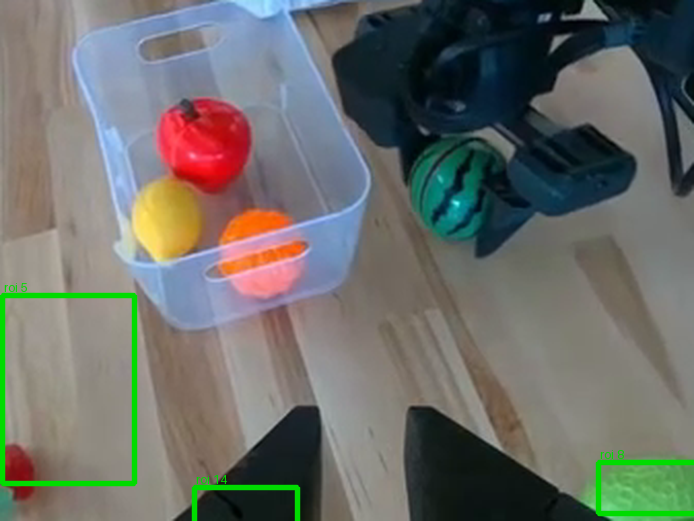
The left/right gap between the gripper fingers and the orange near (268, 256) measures 4 centimetres left.
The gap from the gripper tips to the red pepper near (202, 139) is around 34 centimetres.
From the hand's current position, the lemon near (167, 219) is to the left.
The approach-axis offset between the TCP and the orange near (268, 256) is 25 centimetres.
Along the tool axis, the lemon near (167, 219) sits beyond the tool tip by 29 centimetres.
